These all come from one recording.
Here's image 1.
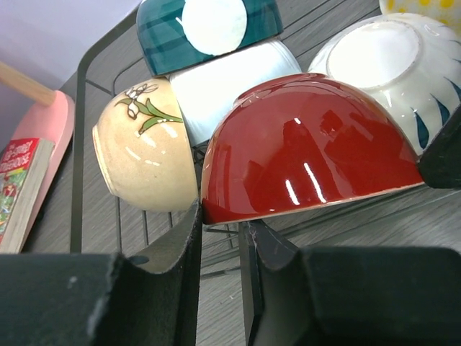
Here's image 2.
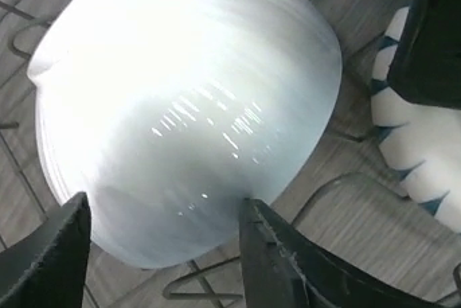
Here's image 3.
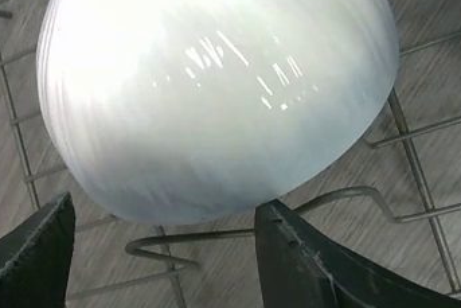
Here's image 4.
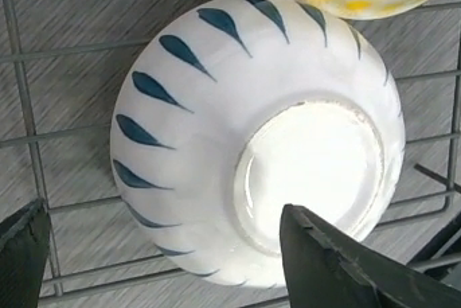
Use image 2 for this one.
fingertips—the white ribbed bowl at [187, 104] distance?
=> 1.2 inches
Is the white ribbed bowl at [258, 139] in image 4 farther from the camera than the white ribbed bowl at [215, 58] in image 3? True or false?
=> True
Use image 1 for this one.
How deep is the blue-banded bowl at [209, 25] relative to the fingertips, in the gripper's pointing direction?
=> 4.4 inches
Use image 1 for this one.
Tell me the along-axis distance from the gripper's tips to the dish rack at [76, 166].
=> 8.3 inches
